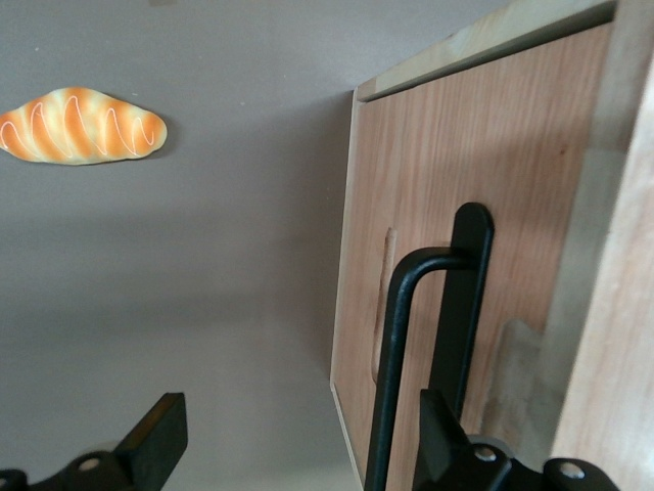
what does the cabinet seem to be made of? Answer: it seems to be made of light wood with a visible grain.
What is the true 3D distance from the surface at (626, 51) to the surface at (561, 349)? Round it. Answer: Approximately 8 cm.
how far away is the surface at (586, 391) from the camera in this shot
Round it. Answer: I'd say 11 cm.
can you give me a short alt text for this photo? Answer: a robot gripper's view of a wooden cabinet with a black handle, next to a bread-shaped item on a grey surface.
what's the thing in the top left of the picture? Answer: it looks like a toy bread roll with white squiggly lines on top.
